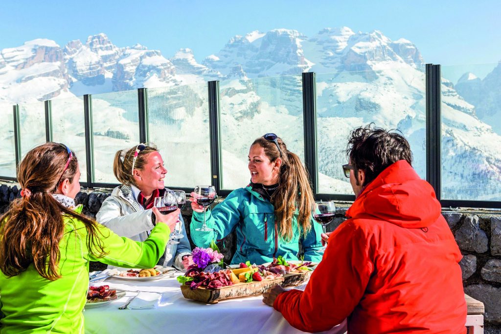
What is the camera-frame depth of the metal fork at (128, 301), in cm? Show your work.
Opposite edges: (119, 309), (137, 295)
True span across the view ~ 10.0 cm
Apparent span = sqrt((137 - 119)**2 + (309 - 295)**2) = 23 px
Focal length ~ 470 px
Depth = focal length * true span / apparent span = 470 * 10.0 / 23 = 204.3 cm
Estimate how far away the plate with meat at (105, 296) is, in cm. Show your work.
Opposite edges: (87, 297), (126, 293)
True span across the view ~ 17.7 cm
Apparent span = sqrt((126 - 87)**2 + (297 - 293)**2) = 39 px
Depth = focal length * true span / apparent span = 470 * 17.7 / 39 = 213.3 cm
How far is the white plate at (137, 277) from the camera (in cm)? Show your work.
Opposite edges: (108, 274), (176, 270)
True span across the view ~ 36.7 cm
Apparent span = sqrt((176 - 108)**2 + (274 - 270)**2) = 68 px
Depth = focal length * true span / apparent span = 470 * 36.7 / 68 = 253.7 cm
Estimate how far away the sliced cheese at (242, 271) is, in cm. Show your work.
Opposite edges: (232, 270), (251, 269)
True span across the view ~ 9.3 cm
Apparent span = sqrt((251 - 232)**2 + (270 - 269)**2) = 19 px
Depth = focal length * true span / apparent span = 470 * 9.3 / 19 = 230.1 cm
